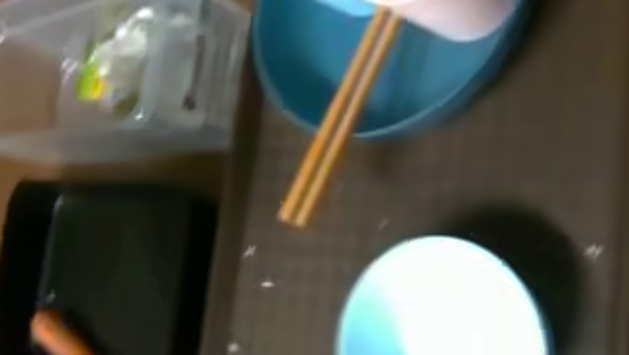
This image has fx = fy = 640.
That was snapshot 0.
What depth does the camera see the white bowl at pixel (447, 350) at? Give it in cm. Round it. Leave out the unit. 34
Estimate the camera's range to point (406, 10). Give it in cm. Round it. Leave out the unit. 33
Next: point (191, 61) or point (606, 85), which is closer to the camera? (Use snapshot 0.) point (606, 85)
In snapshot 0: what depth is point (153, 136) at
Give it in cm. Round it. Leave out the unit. 48
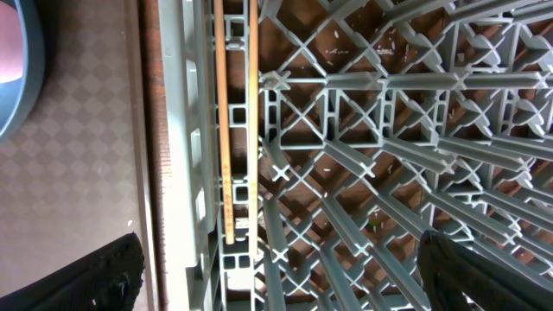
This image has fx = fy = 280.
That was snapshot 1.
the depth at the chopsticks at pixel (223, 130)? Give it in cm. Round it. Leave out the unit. 22
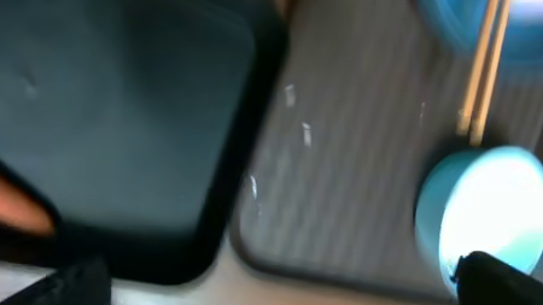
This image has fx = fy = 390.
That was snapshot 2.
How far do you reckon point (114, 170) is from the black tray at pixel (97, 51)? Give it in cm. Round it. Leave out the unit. 8
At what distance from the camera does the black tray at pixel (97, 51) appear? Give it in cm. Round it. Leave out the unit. 24
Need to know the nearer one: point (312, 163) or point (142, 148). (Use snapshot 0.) point (312, 163)
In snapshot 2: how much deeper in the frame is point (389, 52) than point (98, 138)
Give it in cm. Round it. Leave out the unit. 6
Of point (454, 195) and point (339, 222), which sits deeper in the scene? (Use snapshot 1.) point (454, 195)
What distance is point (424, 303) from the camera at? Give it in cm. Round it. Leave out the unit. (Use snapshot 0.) 35
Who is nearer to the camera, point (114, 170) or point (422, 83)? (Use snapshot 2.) point (114, 170)
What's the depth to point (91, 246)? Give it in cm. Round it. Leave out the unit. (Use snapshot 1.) 25
